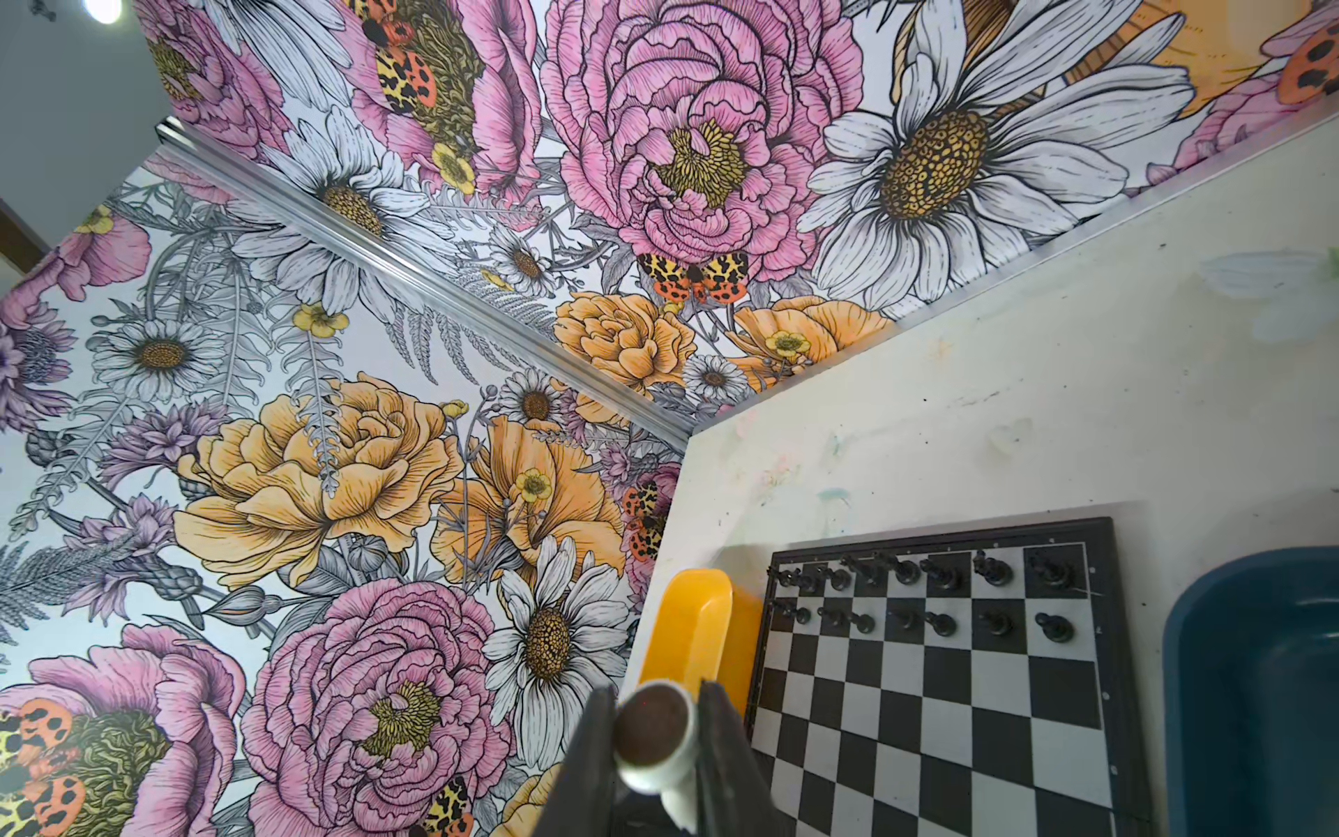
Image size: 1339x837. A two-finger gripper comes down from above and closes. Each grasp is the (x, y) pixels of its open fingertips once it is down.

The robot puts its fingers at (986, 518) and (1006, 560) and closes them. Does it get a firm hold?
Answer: No

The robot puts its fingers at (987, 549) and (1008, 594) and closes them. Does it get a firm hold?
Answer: Yes

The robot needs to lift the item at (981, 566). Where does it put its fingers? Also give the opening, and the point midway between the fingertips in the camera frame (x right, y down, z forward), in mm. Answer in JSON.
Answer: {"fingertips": [[988, 600], [1004, 546]], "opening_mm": 40, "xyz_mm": [251, 89, 345]}

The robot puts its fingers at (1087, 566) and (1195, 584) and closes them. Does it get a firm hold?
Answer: No

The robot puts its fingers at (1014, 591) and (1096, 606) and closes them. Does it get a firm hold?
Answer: No

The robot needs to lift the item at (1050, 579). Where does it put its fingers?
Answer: [[1036, 593], [1075, 551]]

